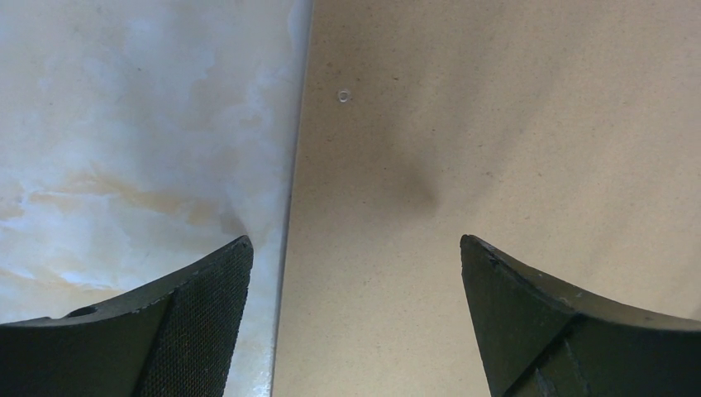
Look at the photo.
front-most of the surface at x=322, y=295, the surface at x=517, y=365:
the surface at x=517, y=365
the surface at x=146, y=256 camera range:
144 mm
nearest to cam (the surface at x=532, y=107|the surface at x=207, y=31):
the surface at x=207, y=31
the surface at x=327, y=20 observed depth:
123 mm
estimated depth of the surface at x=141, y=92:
119 mm
